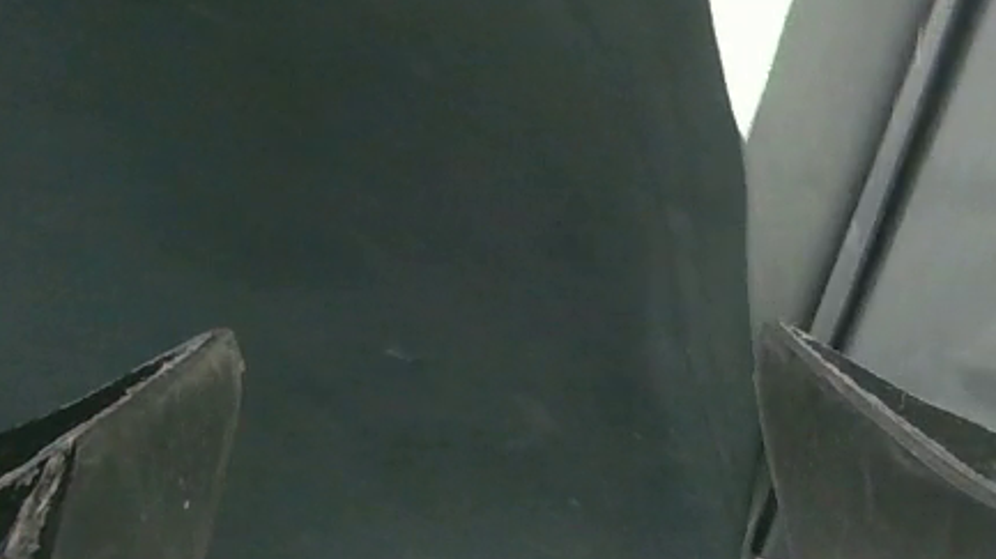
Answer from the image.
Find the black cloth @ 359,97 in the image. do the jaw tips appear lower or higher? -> Lower
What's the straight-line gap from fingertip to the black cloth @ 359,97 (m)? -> Roughly 0.067 m
